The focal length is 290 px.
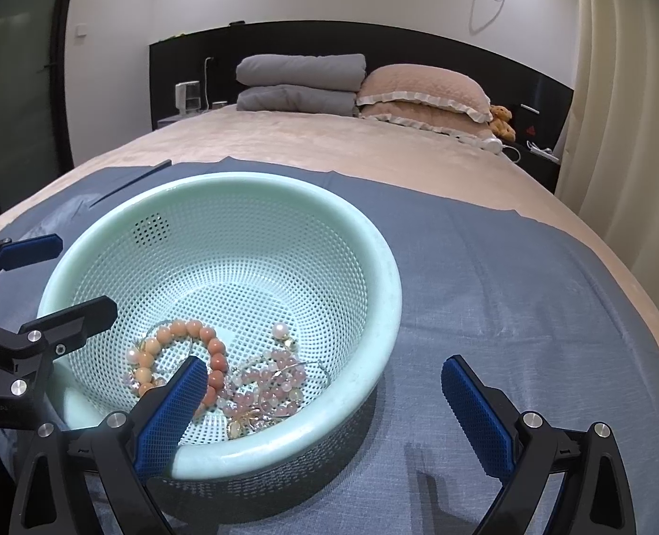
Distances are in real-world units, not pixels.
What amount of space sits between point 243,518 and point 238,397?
0.074 meters

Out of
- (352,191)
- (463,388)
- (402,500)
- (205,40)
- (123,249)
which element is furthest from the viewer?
(205,40)

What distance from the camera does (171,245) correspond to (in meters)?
0.211

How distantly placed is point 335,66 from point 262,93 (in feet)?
1.228

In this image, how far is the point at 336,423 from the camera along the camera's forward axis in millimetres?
90

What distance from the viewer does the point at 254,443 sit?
80 mm

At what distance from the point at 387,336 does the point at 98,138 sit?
216.2cm

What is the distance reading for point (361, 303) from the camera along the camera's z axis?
15.6cm

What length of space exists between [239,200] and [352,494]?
0.695 ft

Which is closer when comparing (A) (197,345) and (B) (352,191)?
(A) (197,345)

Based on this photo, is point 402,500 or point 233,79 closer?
point 402,500

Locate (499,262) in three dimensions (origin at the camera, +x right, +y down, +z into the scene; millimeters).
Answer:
(203, -8, 306)

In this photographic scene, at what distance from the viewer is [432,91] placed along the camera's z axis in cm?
111.2

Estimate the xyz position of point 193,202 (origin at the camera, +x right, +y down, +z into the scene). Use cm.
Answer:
(-10.6, -5.1, 20.7)

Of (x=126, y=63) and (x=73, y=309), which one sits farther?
(x=126, y=63)

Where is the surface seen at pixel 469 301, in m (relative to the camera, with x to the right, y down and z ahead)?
(0.131, 0.031, 0.250)

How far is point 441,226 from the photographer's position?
1.189 ft

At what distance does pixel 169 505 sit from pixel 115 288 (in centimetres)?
15.2

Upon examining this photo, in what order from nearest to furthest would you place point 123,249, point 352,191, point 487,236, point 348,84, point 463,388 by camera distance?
point 463,388 < point 123,249 < point 487,236 < point 352,191 < point 348,84

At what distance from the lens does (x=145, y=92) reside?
1595 millimetres

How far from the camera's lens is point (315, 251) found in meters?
0.206

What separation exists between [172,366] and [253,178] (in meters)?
0.147

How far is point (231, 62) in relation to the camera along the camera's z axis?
1462 millimetres
